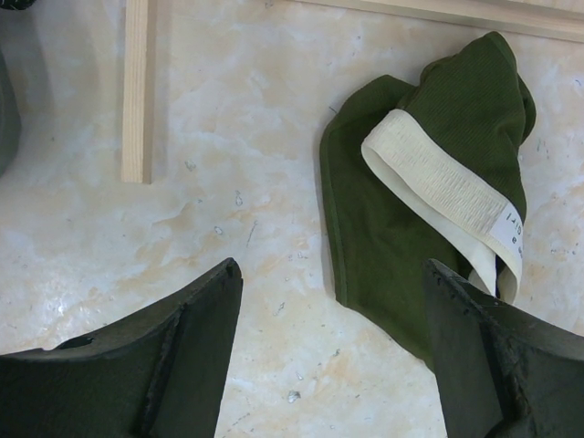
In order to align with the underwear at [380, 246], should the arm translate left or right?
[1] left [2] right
2
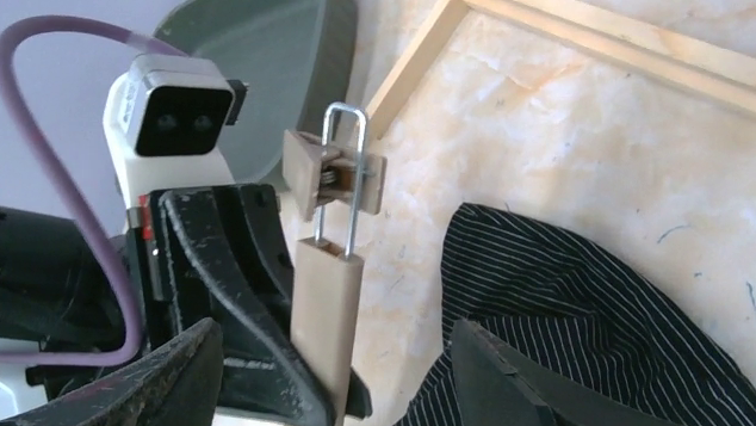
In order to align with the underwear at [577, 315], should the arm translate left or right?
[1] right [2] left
1
